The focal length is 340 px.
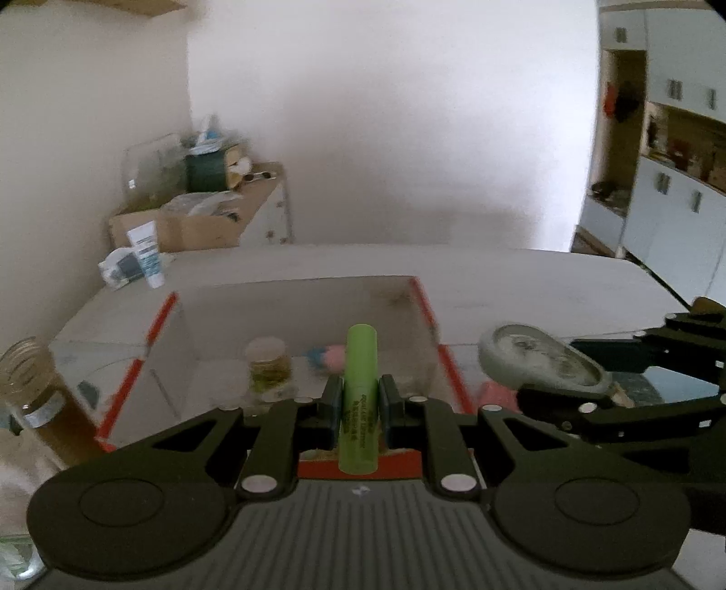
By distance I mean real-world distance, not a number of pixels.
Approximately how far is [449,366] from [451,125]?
112.5 cm

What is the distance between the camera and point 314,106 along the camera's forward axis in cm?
105.4

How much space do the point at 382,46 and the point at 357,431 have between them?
4.048 ft

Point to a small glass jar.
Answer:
[269, 363]

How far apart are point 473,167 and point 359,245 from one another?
0.788 m

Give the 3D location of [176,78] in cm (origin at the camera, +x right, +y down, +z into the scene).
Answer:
(-62.5, -76.7, 85.2)

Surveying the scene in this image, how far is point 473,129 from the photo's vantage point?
110.3cm

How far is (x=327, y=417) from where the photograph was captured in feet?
0.334

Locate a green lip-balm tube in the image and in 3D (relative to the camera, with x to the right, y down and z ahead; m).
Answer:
(360, 390), at (0.000, 0.038, 0.143)

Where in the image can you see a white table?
(545, 282)

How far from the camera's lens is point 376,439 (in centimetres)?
12.8

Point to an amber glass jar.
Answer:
(32, 400)

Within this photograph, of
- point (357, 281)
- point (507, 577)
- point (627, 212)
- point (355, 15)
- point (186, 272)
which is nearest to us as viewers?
point (507, 577)

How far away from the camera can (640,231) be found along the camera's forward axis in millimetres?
1903

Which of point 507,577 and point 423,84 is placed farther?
point 423,84

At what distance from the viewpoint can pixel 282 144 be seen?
112.5 cm

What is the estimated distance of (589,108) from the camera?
1005mm

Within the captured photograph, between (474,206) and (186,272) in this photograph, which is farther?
(474,206)

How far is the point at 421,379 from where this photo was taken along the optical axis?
13.34 inches

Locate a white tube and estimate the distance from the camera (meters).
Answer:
(148,252), 0.522 meters

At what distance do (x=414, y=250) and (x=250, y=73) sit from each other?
0.913 m

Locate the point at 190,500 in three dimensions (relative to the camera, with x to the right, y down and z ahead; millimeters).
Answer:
(-32, 37, 50)
